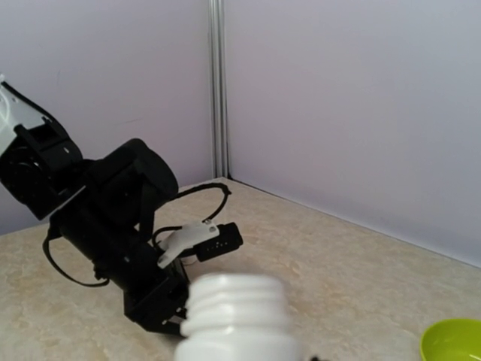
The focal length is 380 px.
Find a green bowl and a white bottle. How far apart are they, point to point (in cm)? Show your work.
Green bowl: at (452, 340), depth ≈ 36.3 cm
White bottle: at (237, 321), depth ≈ 8.3 cm
Gap in the image plane ≈ 27.1 cm
Depth gap = 36.3 - 8.3 = 28.0 cm
Straight-line distance = √(gap in the image plane² + depth gap²) = √(27.1² + 28.0²) = 39.0 cm
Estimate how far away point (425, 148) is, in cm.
62.1
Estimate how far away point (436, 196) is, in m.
0.622
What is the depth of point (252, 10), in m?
0.872
